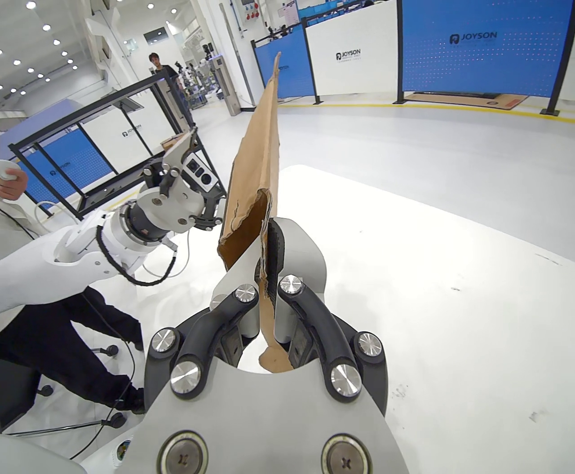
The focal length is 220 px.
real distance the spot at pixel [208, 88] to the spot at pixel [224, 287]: 18.0 feet.
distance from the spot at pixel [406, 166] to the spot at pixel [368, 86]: 5.4 feet.
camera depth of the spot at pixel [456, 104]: 6.7 feet.
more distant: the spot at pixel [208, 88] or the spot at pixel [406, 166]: The spot at pixel [208, 88].
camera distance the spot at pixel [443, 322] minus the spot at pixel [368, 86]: -7.7 feet.
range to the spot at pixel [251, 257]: 0.3 feet.
